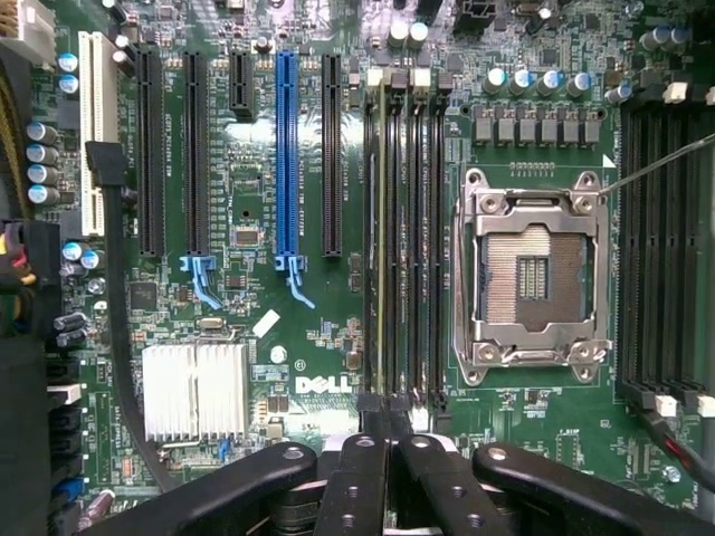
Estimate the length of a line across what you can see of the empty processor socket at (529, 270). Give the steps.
Actual size: about 8.3 cm
Endpoints: (528, 190), (532, 365)
Apparent size = sqrt((532 - 528)^2 + (365 - 190)^2) = 175 px
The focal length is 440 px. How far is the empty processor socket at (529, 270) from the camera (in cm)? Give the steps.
Depth = focal length * actual size / apparent size = 440 * 8.3 / 175 = 20.9 cm
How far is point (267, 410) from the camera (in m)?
0.21
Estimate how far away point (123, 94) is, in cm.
19.8
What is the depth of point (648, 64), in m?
0.21
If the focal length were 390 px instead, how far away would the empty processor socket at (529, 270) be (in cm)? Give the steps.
Depth = focal length * actual size / apparent size = 390 * 8.3 / 175 = 18.5 cm
